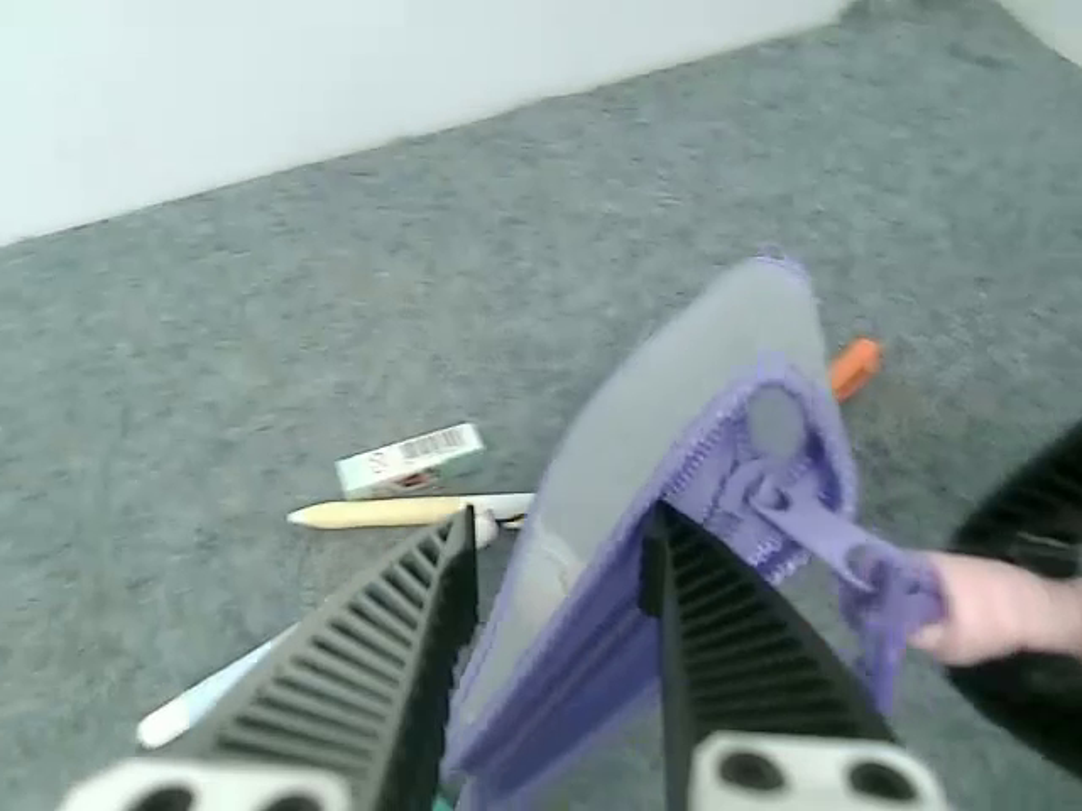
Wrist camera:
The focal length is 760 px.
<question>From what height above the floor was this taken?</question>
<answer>approx. 28.5 cm</answer>
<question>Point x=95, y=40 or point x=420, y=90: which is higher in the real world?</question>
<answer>point x=95, y=40</answer>
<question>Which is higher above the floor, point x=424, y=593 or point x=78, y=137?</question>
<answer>point x=424, y=593</answer>
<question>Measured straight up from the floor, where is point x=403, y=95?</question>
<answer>approx. 2.5 cm</answer>
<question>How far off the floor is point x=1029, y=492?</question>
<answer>approx. 18.7 cm</answer>
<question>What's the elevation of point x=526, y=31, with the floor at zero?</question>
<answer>approx. 4.5 cm</answer>
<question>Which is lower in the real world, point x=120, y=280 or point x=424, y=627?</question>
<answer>point x=120, y=280</answer>
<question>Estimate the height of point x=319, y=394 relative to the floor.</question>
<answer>approx. 0.0 cm</answer>
